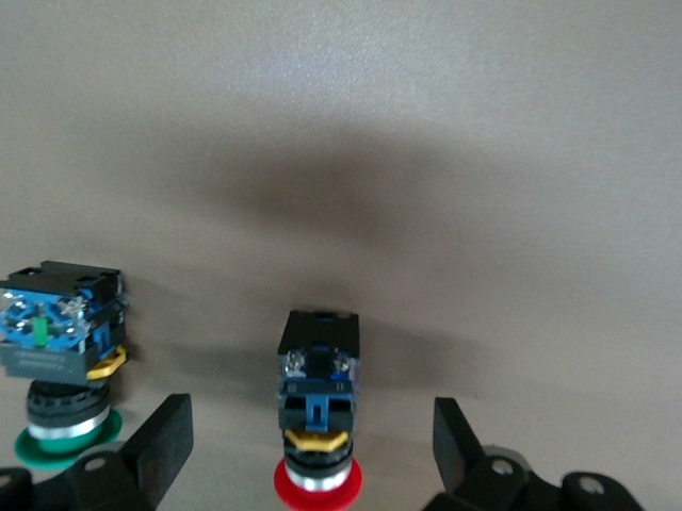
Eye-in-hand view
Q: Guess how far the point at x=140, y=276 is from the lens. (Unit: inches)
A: 6.8
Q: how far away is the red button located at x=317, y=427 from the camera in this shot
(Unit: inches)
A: 6.0
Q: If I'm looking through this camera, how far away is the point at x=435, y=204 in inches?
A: 6.3
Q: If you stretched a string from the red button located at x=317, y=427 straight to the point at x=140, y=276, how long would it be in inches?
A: 3.8
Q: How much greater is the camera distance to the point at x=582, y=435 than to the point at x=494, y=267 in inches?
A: 1.0
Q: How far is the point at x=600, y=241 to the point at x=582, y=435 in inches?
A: 3.8
